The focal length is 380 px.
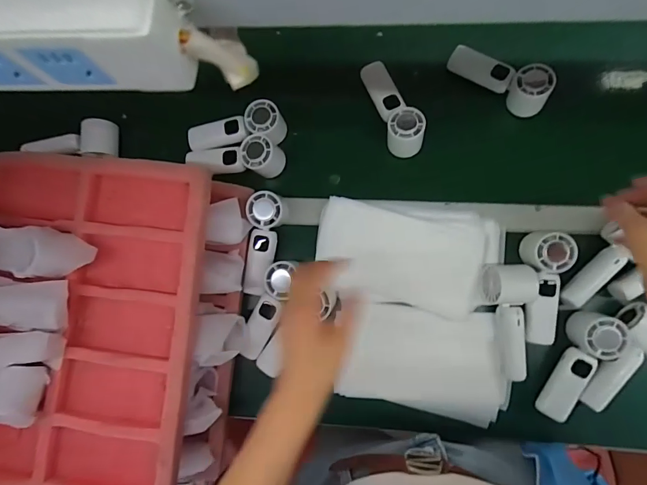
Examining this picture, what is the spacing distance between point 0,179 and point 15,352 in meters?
0.256

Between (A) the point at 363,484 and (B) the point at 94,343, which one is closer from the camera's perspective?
(A) the point at 363,484

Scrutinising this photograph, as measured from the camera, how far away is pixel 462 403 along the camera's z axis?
550 mm

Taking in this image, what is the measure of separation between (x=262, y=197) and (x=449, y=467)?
0.407m

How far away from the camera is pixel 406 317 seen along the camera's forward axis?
570 millimetres

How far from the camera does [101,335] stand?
0.520 m

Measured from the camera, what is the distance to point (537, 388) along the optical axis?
1.751 feet

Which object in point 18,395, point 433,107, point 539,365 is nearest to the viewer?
point 18,395

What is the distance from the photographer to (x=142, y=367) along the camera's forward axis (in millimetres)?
509

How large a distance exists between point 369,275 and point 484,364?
0.682 ft

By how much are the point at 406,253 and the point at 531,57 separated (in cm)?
38.8

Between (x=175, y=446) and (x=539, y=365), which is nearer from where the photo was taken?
(x=175, y=446)

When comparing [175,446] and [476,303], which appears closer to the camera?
[175,446]

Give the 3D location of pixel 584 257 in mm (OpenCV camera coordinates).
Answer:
(365, 21, 532)

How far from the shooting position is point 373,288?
1.877 feet

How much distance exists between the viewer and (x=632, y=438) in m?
0.479

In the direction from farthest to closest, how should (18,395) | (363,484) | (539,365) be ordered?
1. (539,365)
2. (18,395)
3. (363,484)

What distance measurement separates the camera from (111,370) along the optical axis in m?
0.499

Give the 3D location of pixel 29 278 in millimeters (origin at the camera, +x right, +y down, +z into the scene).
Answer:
(-380, 47, 492)

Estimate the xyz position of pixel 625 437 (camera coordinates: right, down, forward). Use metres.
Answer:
(0.383, 0.247, 0.482)

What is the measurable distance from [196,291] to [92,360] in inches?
6.70

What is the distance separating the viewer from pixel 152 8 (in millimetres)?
171

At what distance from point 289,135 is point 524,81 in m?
0.357
